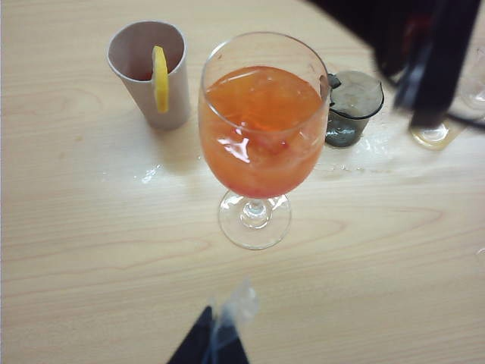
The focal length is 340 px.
Identify whether the beige cylindrical cup located at (132, 45) is left or right of the gripper in the image.
=> The lateral correction needed for the beige cylindrical cup located at (132, 45) is to the left.
Identify whether the lemon slice located at (161, 73) is left or right of the gripper in the image.
=> The lateral correction needed for the lemon slice located at (161, 73) is to the left.
If I'm looking through this camera, how far away is the beige cylindrical cup located at (132, 45) (inches)?
=> The beige cylindrical cup located at (132, 45) has a depth from the camera of 13.4 in.
